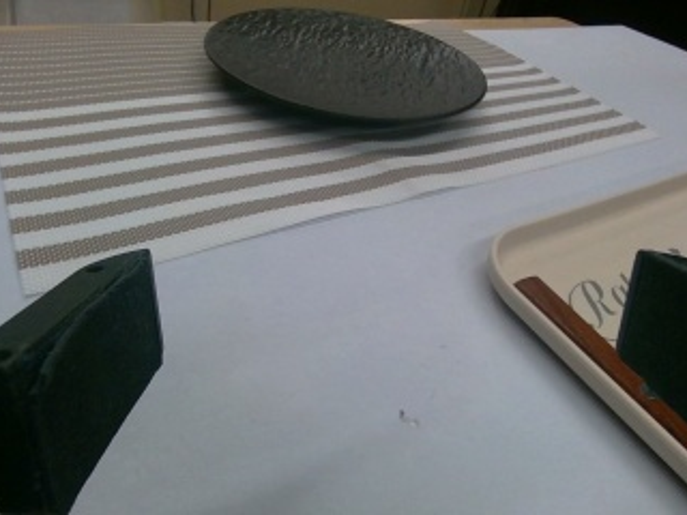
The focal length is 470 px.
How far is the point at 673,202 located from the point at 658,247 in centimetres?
6.2

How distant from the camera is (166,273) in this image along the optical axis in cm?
19.0

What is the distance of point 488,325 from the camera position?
0.641ft

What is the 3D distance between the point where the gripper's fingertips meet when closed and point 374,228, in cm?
12.3

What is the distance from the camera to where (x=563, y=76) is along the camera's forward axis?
462 mm

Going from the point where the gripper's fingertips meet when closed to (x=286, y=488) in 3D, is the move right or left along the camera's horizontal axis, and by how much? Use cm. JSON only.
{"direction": "left", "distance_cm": 2.6}

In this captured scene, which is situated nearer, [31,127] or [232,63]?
[31,127]

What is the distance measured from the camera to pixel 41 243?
0.629ft

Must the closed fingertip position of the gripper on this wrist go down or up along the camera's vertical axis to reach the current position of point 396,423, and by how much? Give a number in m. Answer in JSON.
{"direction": "down", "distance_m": 0.054}

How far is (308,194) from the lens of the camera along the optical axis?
0.805ft

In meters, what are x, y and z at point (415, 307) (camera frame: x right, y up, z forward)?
(0.030, -0.021, 0.197)

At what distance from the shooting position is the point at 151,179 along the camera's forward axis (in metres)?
0.234

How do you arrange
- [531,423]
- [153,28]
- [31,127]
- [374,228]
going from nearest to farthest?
1. [531,423]
2. [374,228]
3. [31,127]
4. [153,28]

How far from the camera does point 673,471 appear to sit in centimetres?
15.8

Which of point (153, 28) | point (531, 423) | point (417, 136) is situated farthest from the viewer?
point (153, 28)

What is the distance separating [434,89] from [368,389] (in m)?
0.253

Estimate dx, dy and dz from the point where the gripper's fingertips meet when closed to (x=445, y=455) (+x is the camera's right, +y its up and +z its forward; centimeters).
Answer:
(2.4, -6.2, 3.9)

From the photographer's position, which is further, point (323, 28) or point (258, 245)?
point (323, 28)

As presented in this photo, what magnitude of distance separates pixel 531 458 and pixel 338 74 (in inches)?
11.48

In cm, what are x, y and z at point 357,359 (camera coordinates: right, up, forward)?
(0.5, -3.8, 17.3)

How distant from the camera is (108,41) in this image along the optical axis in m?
0.358

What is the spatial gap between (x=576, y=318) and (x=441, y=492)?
0.093 metres

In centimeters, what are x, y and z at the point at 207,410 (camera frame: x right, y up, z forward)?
(-4.4, -5.0, 15.0)

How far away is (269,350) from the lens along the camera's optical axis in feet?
0.560

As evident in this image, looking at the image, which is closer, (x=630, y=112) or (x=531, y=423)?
(x=531, y=423)

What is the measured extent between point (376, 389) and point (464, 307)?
2.35 inches

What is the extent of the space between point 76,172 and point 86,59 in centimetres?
14.8
